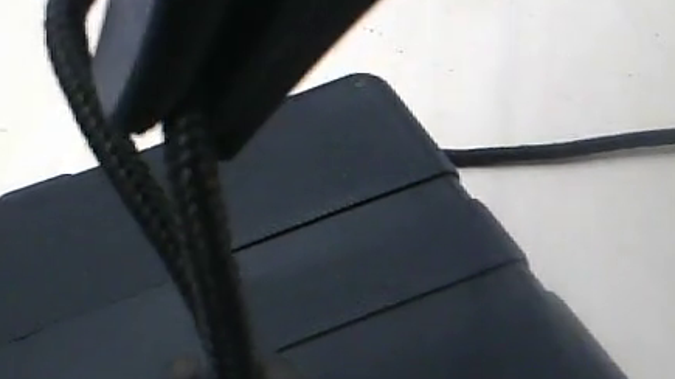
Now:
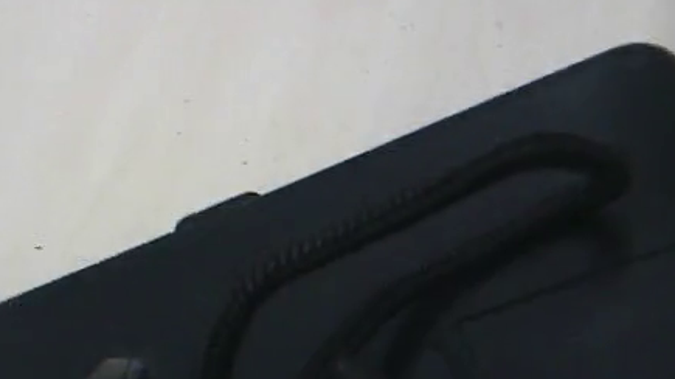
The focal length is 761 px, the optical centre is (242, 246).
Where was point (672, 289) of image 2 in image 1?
[380, 222]
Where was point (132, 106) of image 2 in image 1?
out of view
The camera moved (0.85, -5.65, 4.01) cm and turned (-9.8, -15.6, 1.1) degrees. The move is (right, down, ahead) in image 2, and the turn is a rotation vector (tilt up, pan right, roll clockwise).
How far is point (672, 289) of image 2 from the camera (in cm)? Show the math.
Same point in image 1: (380, 222)
Lens distortion: small
Corrected for the turn = (380, 222) rotated by (9.8, 15.6, -1.1) degrees = (616, 75)
Shift in y = 75 - 289 = -214 px
Pixels from centre = 75 - 246 = -171 px
Depth = (focal length × move down - pixels from centre × move ahead) / shift = (761 × (-5.65) - (-171) × 4.01) / (-214) = (-4299.65 - (-685.71)) / (-214) = -3613.94 / (-214) = 16.9 cm
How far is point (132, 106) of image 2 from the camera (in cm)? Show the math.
Same point in image 1: out of view, so can't triangulate
Depth ≈ 35.7 cm
